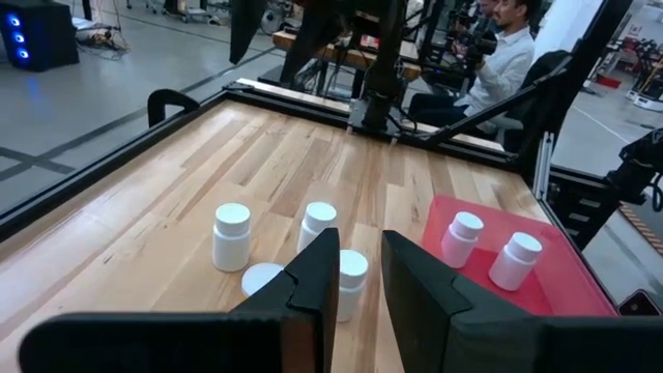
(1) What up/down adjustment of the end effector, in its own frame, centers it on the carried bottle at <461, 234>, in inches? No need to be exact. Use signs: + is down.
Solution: 6
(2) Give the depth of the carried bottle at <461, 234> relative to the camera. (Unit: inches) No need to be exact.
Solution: 17
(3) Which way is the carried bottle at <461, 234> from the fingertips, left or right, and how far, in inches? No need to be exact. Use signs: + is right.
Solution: 6
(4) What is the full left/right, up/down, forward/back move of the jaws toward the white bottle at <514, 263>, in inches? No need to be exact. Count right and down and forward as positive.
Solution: 9, 7, 11
